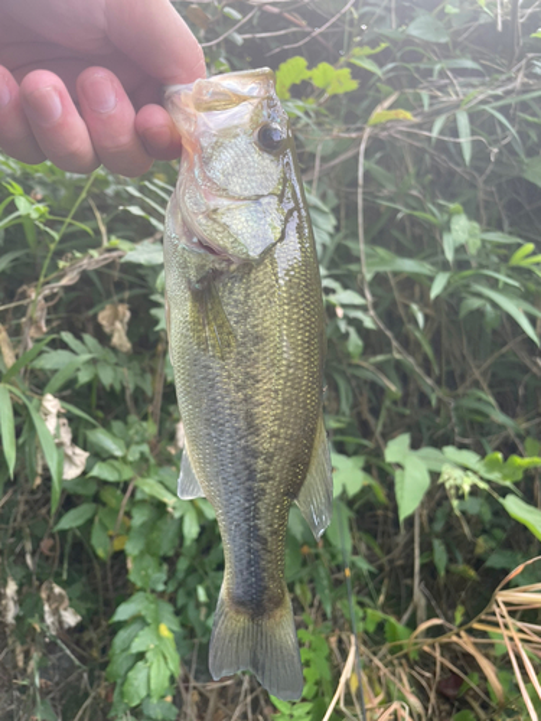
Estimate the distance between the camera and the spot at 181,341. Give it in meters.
0.28 meters
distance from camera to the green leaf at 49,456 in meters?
0.38 meters
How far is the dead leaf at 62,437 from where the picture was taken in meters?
0.40 meters
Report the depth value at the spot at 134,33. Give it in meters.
0.30 meters
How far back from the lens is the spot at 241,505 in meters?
0.28 meters
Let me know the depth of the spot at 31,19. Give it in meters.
0.31 meters
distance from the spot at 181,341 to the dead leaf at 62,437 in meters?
0.17 meters
